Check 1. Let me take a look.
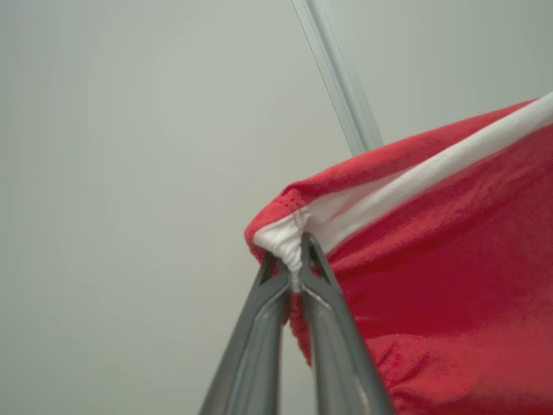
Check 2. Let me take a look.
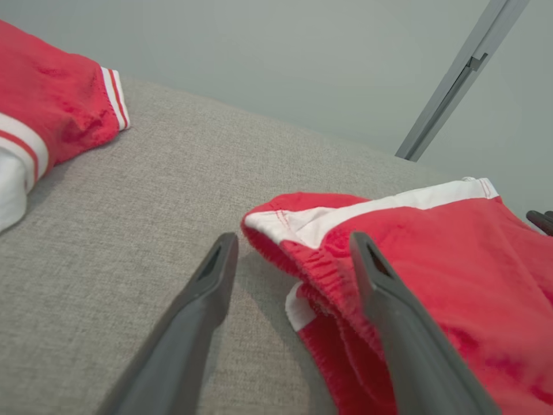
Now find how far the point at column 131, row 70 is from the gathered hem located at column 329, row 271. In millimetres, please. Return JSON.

{"value_mm": 624}

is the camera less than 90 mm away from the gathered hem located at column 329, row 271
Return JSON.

{"value": false}

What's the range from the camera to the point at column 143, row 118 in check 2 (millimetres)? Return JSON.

{"value_mm": 240}

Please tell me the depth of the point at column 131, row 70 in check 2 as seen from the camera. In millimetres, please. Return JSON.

{"value_mm": 575}

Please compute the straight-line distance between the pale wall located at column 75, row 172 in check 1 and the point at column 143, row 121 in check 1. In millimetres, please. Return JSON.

{"value_mm": 111}

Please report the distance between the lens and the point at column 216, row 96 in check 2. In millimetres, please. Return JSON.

{"value_mm": 597}

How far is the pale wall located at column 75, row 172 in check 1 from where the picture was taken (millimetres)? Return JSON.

{"value_mm": 390}

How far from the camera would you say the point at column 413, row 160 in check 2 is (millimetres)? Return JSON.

{"value_mm": 673}

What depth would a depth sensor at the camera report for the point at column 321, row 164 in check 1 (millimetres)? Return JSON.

{"value_mm": 466}

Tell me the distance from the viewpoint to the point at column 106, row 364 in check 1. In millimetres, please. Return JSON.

{"value_mm": 378}

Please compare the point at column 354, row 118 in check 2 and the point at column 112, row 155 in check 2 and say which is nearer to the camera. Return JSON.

{"value": "point at column 112, row 155 in check 2"}

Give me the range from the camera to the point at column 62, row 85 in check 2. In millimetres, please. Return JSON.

{"value_mm": 178}

